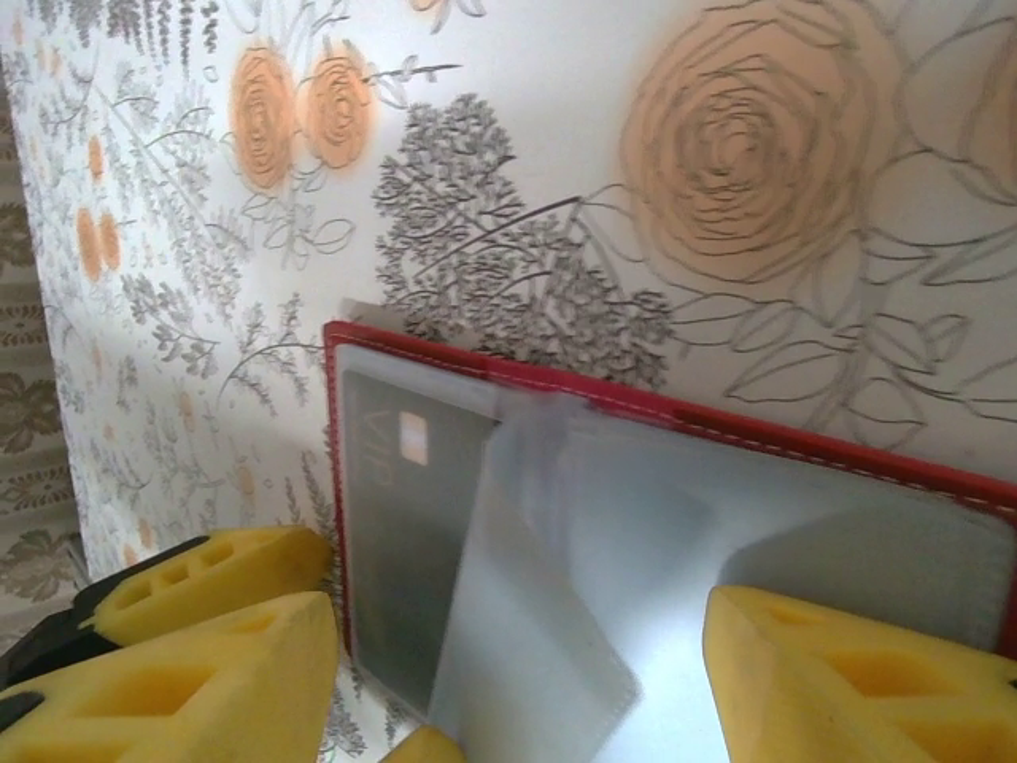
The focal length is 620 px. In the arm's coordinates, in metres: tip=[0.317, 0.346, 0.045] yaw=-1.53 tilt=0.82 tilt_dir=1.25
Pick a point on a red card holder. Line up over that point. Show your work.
Red card holder: pixel (990, 496)
Spot straight below the gripper: (610, 566)
Gap right in the picture ≈ 0.051 m
Gap up in the picture ≈ 0.024 m
Picture right, in the arm's axes = (cos(yaw), sin(yaw)) = (cos(-1.53), sin(-1.53)) = (0.041, -0.999)
Picture up, in the arm's axes = (-sin(yaw), cos(yaw)) = (0.999, 0.041)
Move = gap right · picture right + gap up · picture up = 0.051 · (0.041, -0.999) + 0.024 · (0.999, 0.041) = (0.026, -0.050) m
Goal = tip + move = (0.317, 0.346) + (0.026, -0.050) = (0.343, 0.296) m
Length of the move = √(0.026² + (-0.050)²) = 0.056 m
Lined up before the move (within 0.02 m)? 0.056 ≥ 0.02, so no
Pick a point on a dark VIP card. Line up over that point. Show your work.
Dark VIP card: pixel (410, 445)
Spot straight below the gripper: (610, 566)
Gap right in the picture ≈ -0.052 m
Gap up in the picture ≈ 0.013 m
Picture right, in the arm's axes = (cos(yaw), sin(yaw)) = (cos(-1.53), sin(-1.53)) = (0.041, -0.999)
Picture up, in the arm's axes = (-sin(yaw), cos(yaw)) = (0.999, 0.041)
Move = gap right · picture right + gap up · picture up = -0.052 · (0.041, -0.999) + 0.013 · (0.999, 0.041) = (0.011, 0.052) m
Goal = tip + move = (0.317, 0.346) + (0.011, 0.052) = (0.328, 0.398) m
Length of the move = √(0.011² + 0.052²) = 0.053 m
Lined up before the move (within 0.02 m)? 0.053 ≥ 0.02, so no
